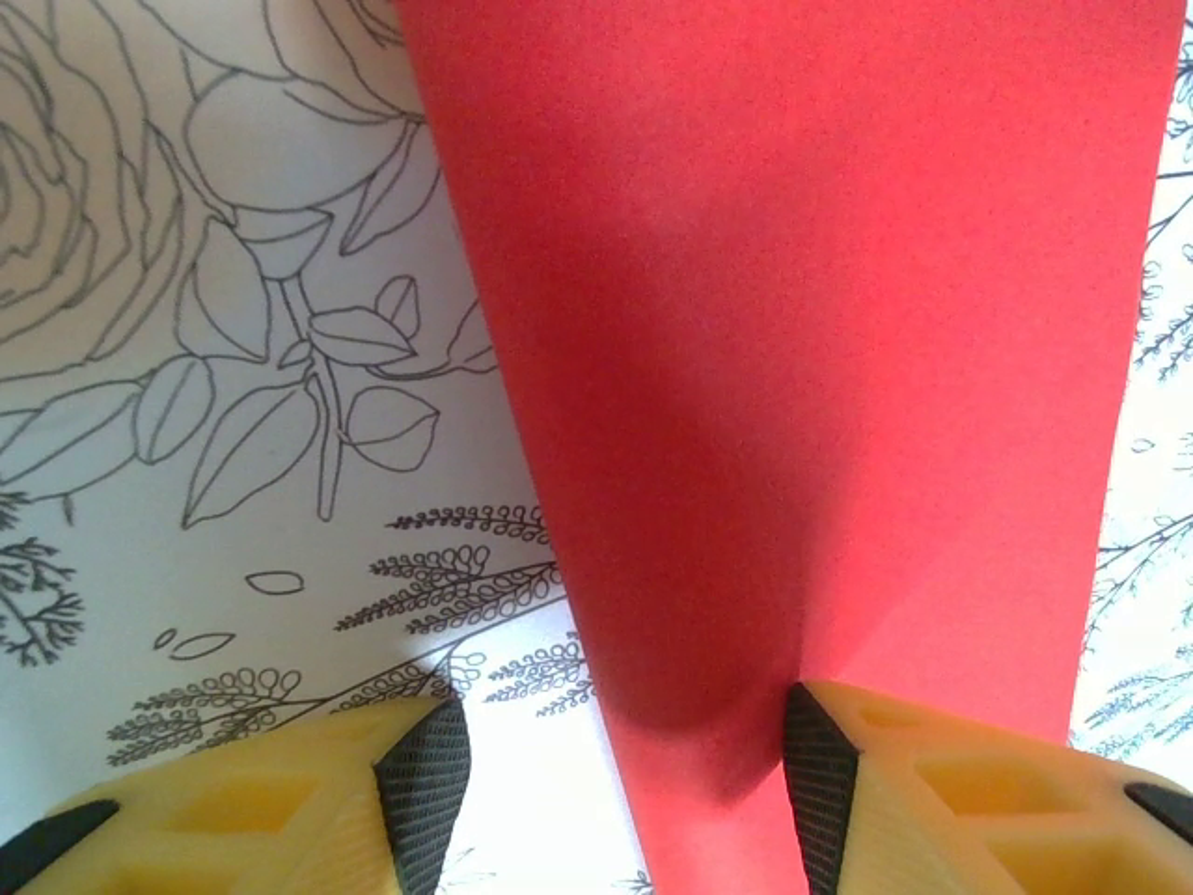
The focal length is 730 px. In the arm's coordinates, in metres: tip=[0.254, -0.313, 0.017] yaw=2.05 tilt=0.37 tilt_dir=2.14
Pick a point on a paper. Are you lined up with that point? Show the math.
Paper: at (271, 521)
Spot straight below the gripper: (612, 706)
Offset right in the picture ≈ -0.035 m
Offset up in the picture ≈ 0.034 m
Picture right, in the arm's axes = (cos(yaw), sin(yaw)) = (cos(2.05), sin(2.05)) = (-0.461, 0.887)
Picture up, in the arm's axes = (-sin(yaw), cos(yaw)) = (-0.887, -0.461)
Move = offset right × picture right + offset up × picture up = -0.035 × (-0.461, 0.887) + 0.034 × (-0.887, -0.461) = (-0.014, -0.047) m
Target = tip + move = (0.254, -0.313) + (-0.014, -0.047) = (0.240, -0.360) m
Distance to move = √((-0.014)² + (-0.047)²) = 0.049 m
Lined up (within 0.02 m)? 0.049 ≥ 0.02, so no
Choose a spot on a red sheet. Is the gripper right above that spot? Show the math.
Red sheet: at (806, 252)
Spot straight below the gripper: (612, 706)
Offset right in the picture ≈ 0.023 m
Offset up in the picture ≈ 0.057 m
Picture right, in the arm's axes = (cos(yaw), sin(yaw)) = (cos(2.05), sin(2.05)) = (-0.461, 0.887)
Picture up, in the arm's axes = (-sin(yaw), cos(yaw)) = (-0.887, -0.461)
Move = offset right × picture right + offset up × picture up = 0.023 × (-0.461, 0.887) + 0.057 × (-0.887, -0.461) = (-0.061, -0.006) m
Target = tip + move = (0.254, -0.313) + (-0.061, -0.006) = (0.193, -0.319) m
Distance to move = √((-0.061)² + (-0.006)²) = 0.061 m
Lined up (within 0.02 m)? 0.061 ≥ 0.02, so no
